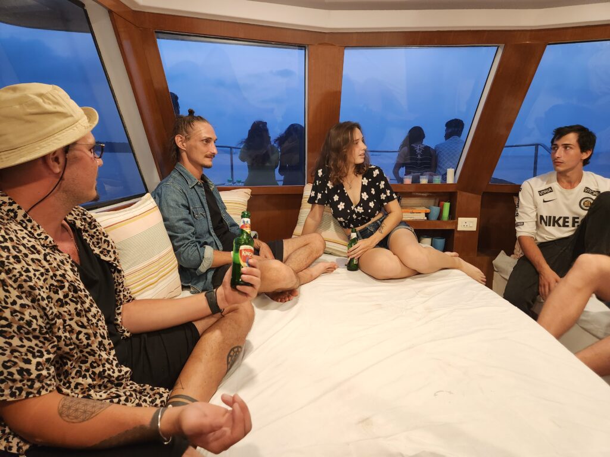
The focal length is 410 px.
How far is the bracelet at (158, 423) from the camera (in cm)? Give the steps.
Edge pixels: (160, 407), (165, 444)
Physical size ≈ 6.9 cm
Apparent size = √((165 − 160)² + (444 − 407)²) = 37 px
Depth = focal length × physical size ÷ apparent size = 410 × 6.9 ÷ 37 = 76.5 cm
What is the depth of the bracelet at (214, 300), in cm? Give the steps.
Edge pixels: (209, 290), (216, 314)
Physical size ≈ 7.0 cm
Apparent size = √((216 − 209)² + (314 − 290)²) = 25 px
Depth = focal length × physical size ÷ apparent size = 410 × 7.0 ÷ 25 = 114.8 cm
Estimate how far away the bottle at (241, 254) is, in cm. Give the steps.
Edge pixels: (248, 212), (236, 289)
Physical size ≈ 23.3 cm
Apparent size = √((248 − 236)² + (289 − 212)²) = 78 px
Depth = focal length × physical size ÷ apparent size = 410 × 23.3 ÷ 78 = 122.5 cm
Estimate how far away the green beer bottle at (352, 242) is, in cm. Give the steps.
Edge pixels: (352, 228), (352, 271)
Physical size ≈ 23.3 cm
Apparent size = 271 − 228 = 43 px
Depth = focal length × physical size ÷ apparent size = 410 × 23.3 ÷ 43 = 222.2 cm
